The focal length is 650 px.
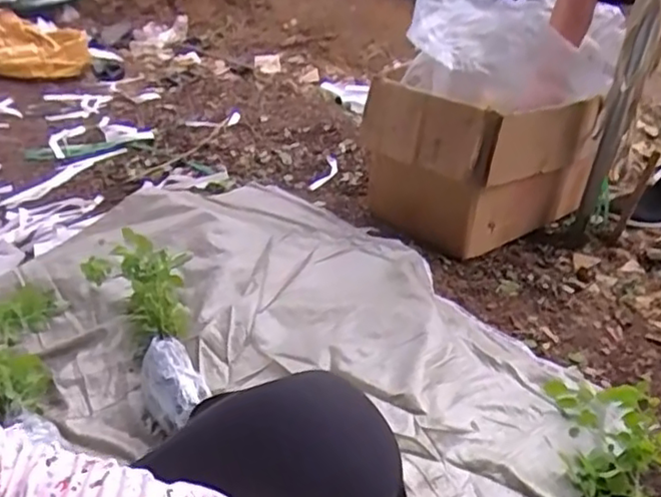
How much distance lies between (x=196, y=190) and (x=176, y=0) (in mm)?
1263

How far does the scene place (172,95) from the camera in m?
2.044

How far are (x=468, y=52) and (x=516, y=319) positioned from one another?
19.89 inches

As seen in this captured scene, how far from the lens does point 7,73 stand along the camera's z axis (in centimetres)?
209.8

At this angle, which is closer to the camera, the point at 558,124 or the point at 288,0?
the point at 558,124

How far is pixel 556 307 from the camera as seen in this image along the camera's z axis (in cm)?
122.4

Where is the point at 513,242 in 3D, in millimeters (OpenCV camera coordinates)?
(402, -12, 1434)

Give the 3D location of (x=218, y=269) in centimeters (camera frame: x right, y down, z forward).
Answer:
(-20.3, 3.7, 118.4)

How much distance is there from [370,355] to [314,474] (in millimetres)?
644

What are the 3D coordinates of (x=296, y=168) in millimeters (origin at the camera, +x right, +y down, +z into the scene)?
(-86, -204, 1672)

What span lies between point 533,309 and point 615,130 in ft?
1.356

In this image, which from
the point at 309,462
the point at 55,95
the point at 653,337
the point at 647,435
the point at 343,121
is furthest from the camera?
the point at 55,95

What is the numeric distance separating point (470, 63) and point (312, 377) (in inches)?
38.48

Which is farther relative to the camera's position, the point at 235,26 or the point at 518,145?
the point at 235,26

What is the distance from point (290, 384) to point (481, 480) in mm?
582

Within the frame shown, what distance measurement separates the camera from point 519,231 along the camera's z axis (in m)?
1.433

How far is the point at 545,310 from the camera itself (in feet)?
3.971

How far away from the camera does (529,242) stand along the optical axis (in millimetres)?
1458

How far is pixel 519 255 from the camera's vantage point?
138.2 centimetres

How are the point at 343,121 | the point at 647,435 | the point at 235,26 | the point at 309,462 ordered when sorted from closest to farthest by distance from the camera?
the point at 309,462
the point at 647,435
the point at 343,121
the point at 235,26

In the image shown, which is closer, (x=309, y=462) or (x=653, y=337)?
(x=309, y=462)

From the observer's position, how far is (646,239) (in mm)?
1483

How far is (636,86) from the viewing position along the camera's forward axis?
1.186 m
